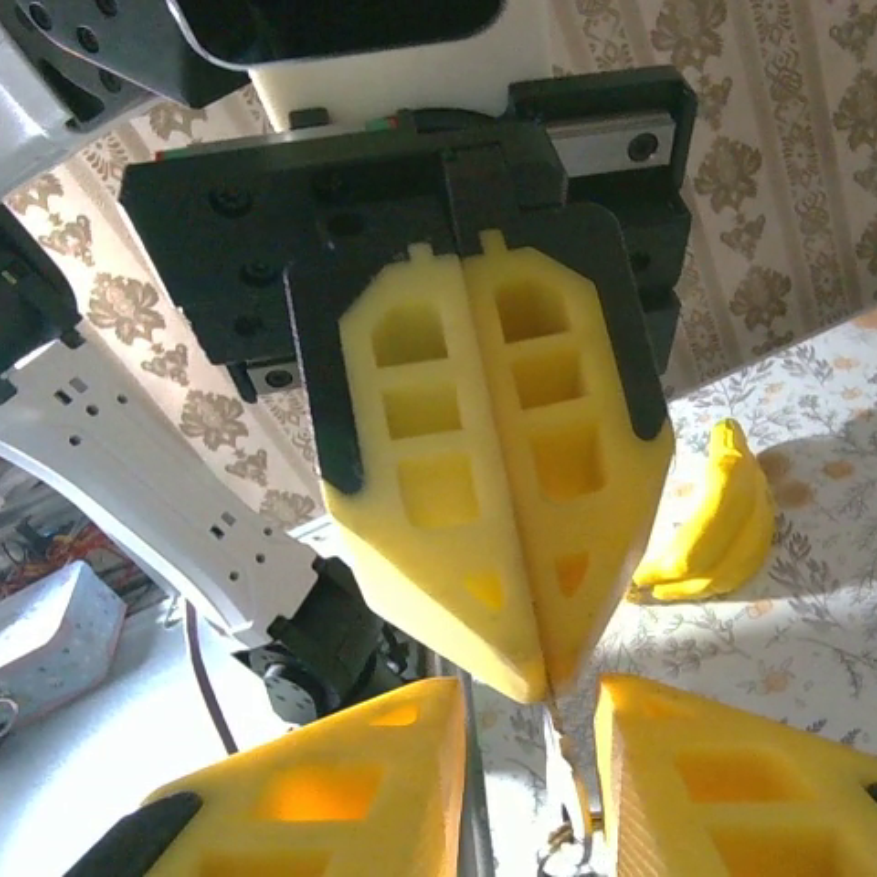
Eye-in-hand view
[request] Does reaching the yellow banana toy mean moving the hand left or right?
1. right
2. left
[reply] 1
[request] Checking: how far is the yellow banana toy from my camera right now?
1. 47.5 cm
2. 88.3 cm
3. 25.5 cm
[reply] 1
